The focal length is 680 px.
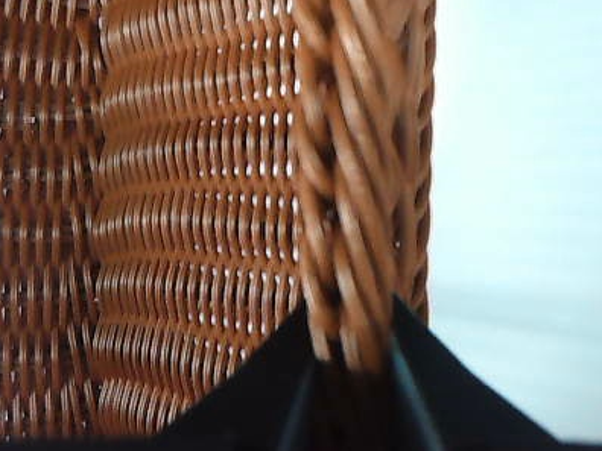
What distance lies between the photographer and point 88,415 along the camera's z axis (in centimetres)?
25.1

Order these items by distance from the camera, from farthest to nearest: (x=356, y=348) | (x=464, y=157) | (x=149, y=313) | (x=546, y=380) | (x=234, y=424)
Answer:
(x=464, y=157), (x=546, y=380), (x=149, y=313), (x=356, y=348), (x=234, y=424)

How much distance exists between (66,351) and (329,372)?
0.552 feet

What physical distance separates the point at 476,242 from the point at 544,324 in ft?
0.171

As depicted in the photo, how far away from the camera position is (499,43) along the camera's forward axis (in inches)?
13.61

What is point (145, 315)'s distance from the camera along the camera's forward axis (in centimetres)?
23.4

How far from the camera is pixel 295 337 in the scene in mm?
110

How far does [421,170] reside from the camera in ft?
0.430

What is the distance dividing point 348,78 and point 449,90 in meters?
0.270

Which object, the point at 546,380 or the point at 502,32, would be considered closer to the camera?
the point at 546,380

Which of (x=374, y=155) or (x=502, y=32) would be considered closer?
(x=374, y=155)

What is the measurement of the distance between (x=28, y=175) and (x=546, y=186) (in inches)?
8.44

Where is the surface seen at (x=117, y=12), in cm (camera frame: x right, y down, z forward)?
(-6.5, -7.6, 24.7)

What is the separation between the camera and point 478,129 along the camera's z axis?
1.115 feet

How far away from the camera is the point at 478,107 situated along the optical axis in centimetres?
34.4

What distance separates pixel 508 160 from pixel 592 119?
0.043 m

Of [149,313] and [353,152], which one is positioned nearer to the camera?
[353,152]

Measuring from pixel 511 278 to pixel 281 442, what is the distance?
0.788 feet

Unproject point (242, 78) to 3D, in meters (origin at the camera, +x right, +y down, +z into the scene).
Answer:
(-0.018, -0.045, 0.207)

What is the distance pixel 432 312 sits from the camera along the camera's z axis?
0.330 m

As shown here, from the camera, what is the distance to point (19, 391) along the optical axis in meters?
0.240

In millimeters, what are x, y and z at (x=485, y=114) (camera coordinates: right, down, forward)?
(94, -56, 340)

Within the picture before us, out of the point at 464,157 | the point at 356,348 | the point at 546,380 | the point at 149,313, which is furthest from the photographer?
the point at 464,157
